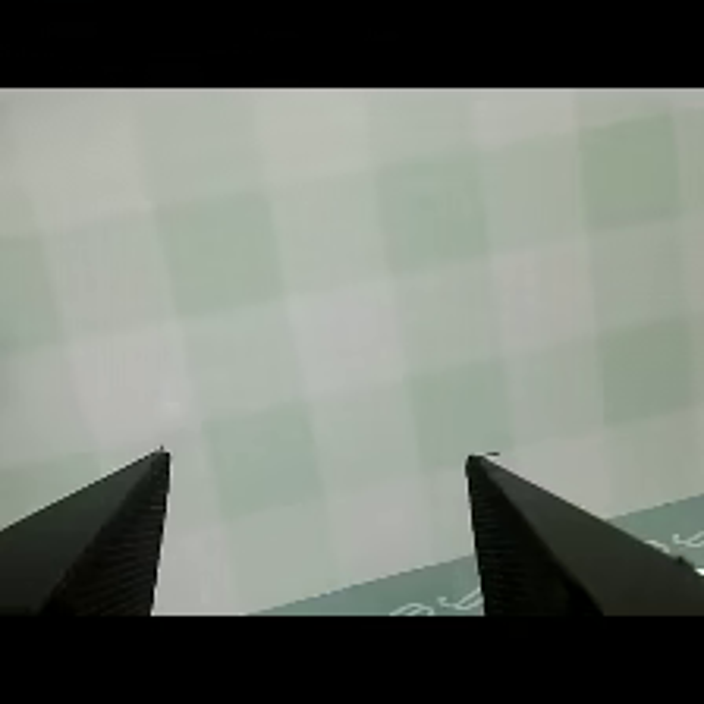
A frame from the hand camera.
Question: Find the distance between point (419,407) and the camera.
Answer: approx. 28.6 centimeters

Question: camera to point (262,278) distance pls
Answer: approx. 26.6 centimeters

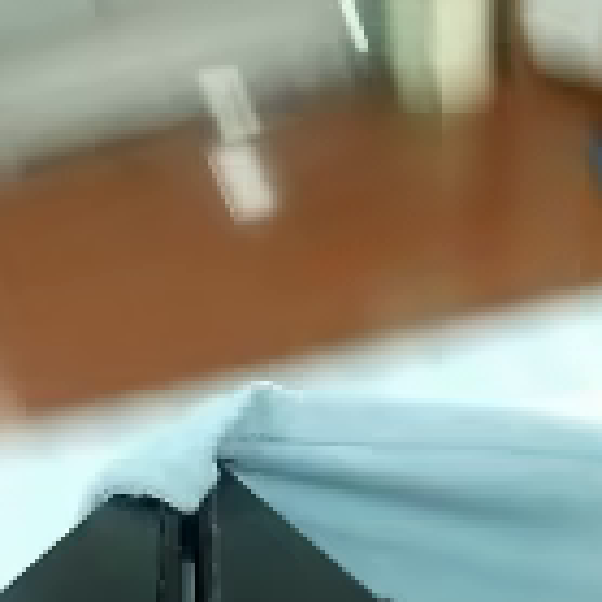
Question: Find the distance between point (331,275) and the camera.
Answer: approx. 106.5 centimeters

Question: camera to point (15,249) distance pls
Answer: approx. 115.7 centimeters

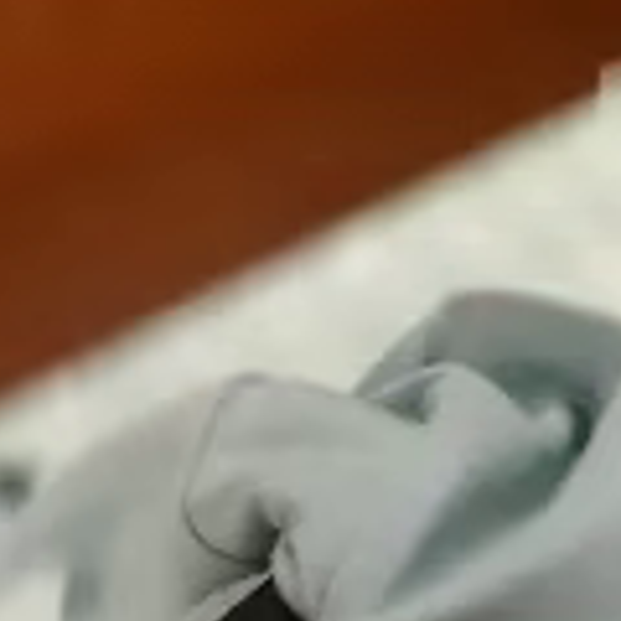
Question: Find the distance between point (188,292) and the camera.
Answer: approx. 73.6 centimeters

Question: camera to point (271,235) distance pls
Answer: approx. 77.2 centimeters

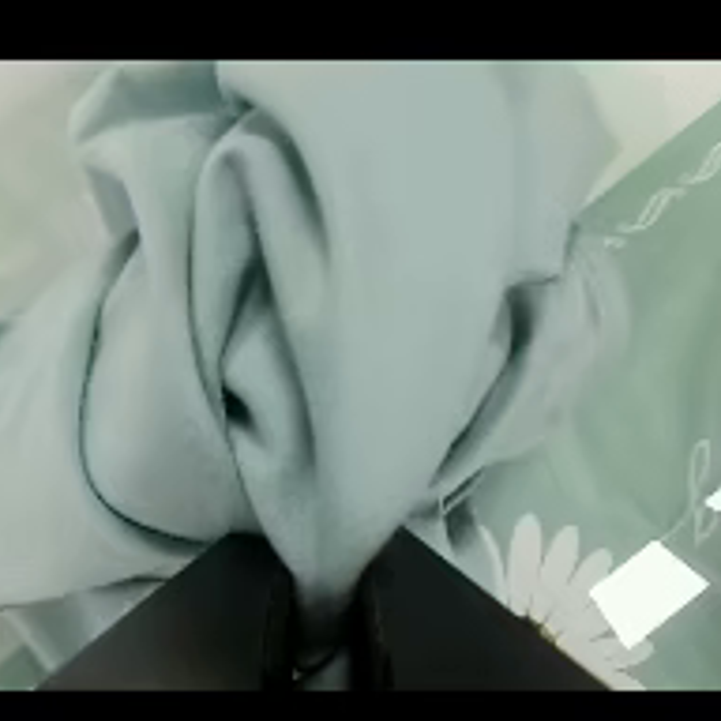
Question: Find the distance between point (711,264) and the camera.
Answer: approx. 37.8 centimeters

Question: camera to point (707,140) distance pls
Answer: approx. 37.6 centimeters

